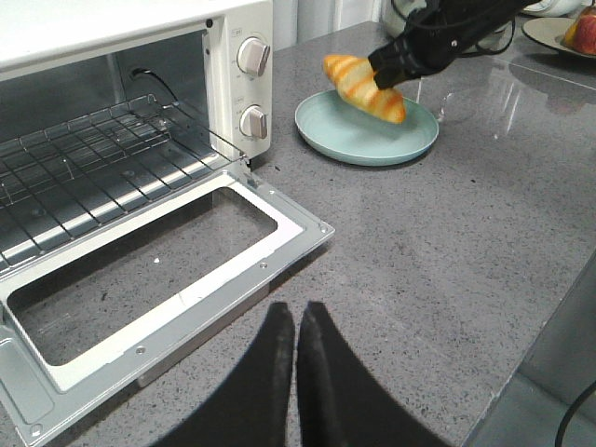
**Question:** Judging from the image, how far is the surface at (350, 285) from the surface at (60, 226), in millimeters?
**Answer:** 266 mm

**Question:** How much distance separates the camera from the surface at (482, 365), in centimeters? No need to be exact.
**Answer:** 37 cm

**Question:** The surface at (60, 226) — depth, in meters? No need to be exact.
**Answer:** 0.41 m

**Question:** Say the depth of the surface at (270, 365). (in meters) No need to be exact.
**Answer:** 0.08 m

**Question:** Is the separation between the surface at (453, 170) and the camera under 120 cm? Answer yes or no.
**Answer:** yes

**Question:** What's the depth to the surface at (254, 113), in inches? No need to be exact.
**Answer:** 20 in

